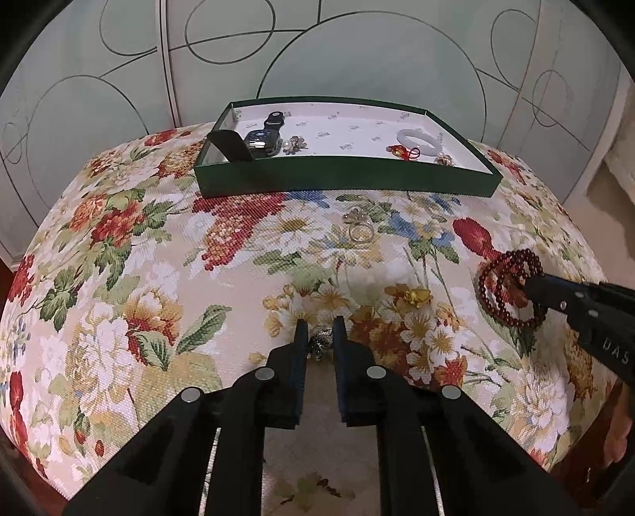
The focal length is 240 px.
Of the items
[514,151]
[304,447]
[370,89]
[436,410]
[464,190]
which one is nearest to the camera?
[436,410]

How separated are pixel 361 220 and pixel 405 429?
16.2 cm

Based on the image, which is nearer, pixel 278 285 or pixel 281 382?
pixel 281 382

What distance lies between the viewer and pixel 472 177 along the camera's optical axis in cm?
21.4

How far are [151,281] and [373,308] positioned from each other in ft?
0.506

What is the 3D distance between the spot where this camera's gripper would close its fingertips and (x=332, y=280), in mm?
37

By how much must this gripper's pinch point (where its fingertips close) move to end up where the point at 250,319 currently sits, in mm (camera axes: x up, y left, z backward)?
(3, 41, -6)

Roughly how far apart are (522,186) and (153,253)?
517 millimetres

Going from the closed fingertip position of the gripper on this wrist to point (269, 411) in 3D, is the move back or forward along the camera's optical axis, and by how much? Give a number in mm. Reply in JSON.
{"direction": "back", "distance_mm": 66}

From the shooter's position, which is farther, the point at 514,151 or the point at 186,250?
the point at 514,151

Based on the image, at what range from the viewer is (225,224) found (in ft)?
0.588

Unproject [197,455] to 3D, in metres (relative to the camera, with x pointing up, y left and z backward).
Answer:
(-0.054, 0.035, -0.046)

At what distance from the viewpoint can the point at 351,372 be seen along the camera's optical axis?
0.079m

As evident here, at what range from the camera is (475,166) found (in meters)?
0.259

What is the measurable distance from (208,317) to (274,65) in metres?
0.394

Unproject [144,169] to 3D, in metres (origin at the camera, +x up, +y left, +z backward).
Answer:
(0.124, 0.227, -0.234)

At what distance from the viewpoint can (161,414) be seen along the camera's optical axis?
0.053 m

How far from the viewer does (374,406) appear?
0.215 feet

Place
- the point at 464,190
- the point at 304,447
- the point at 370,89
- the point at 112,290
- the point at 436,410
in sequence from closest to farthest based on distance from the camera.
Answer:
the point at 436,410 → the point at 304,447 → the point at 112,290 → the point at 464,190 → the point at 370,89

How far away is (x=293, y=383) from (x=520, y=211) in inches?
13.53

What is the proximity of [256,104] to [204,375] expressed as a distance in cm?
35.7

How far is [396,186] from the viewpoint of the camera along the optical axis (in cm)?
21.9

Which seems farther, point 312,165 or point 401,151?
point 401,151

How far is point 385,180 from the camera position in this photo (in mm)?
211

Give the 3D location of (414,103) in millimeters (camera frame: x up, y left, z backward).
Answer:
(312, -180, -363)

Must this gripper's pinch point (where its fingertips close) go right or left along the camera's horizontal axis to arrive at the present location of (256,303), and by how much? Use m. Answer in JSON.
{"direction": "left", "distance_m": 0.039}

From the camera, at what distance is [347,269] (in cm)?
16.3
